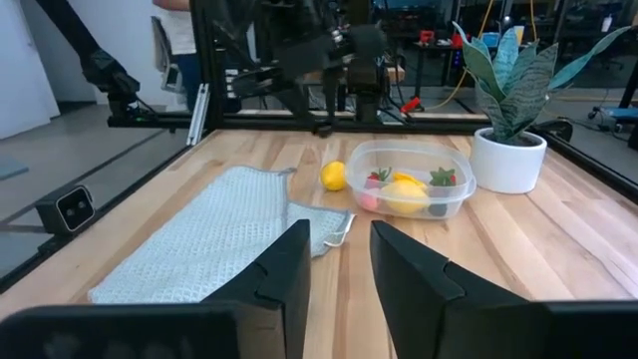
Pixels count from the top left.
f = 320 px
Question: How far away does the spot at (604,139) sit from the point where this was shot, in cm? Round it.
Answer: 308 cm

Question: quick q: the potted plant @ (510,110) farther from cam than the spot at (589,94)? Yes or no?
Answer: No

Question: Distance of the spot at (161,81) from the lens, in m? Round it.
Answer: 3.54 m

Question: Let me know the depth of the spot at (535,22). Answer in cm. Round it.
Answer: 381 cm

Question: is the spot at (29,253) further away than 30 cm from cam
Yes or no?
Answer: Yes

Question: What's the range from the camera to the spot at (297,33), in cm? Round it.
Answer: 32 cm

